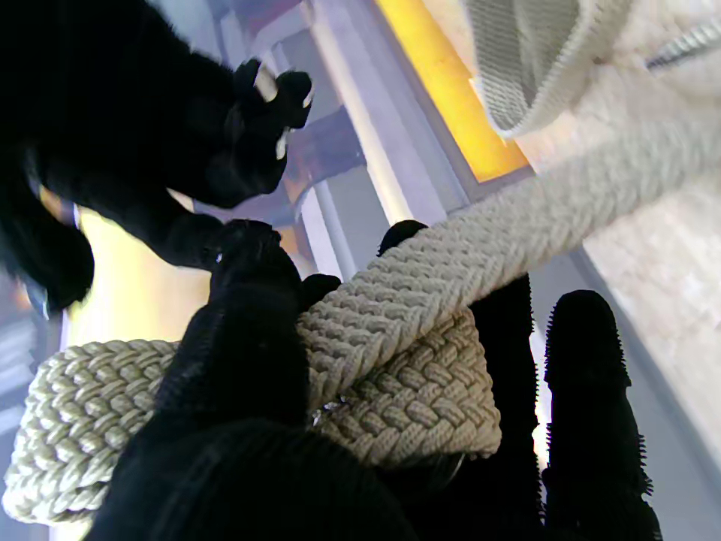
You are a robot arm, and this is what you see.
* **range offset the spot at column 257, row 181 behind the spot at column 401, row 429:** 3.6 in
* **the spot at column 650, row 294 camera range:** 12.3 in
* **the spot at column 243, row 97 depth:** 6.9 in
* **the spot at column 641, row 53 camera range:** 7.9 in
* **the spot at column 493, row 110 camera distance:** 11.8 in
* **the spot at column 493, row 110 to the spot at column 641, row 53 dist:** 4.3 in
* **the spot at column 401, row 429 ↔ the spot at column 243, row 97 distance:** 5.9 in
* **the spot at column 400, row 448 depth estimate:** 3.3 in
